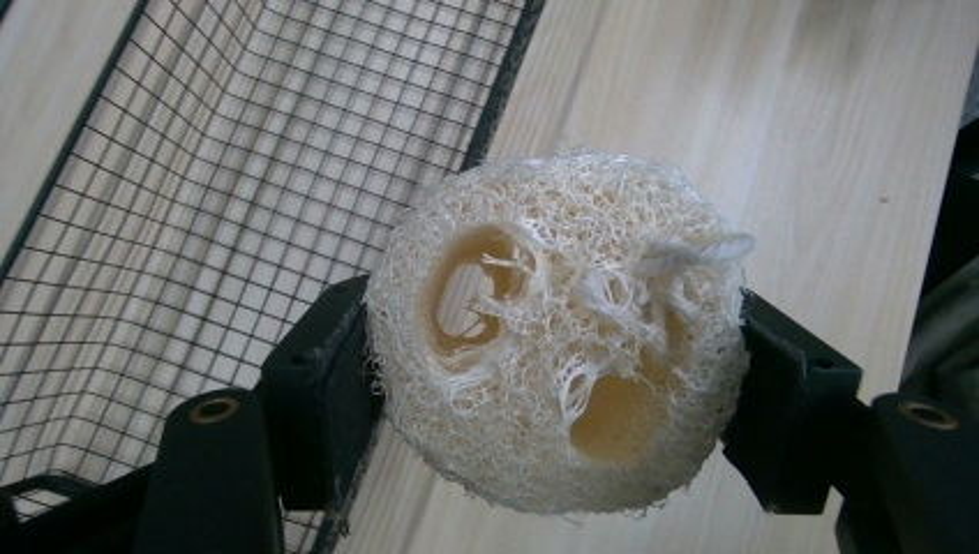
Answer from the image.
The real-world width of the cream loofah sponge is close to 2.3 inches.
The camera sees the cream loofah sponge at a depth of 3.0 inches.
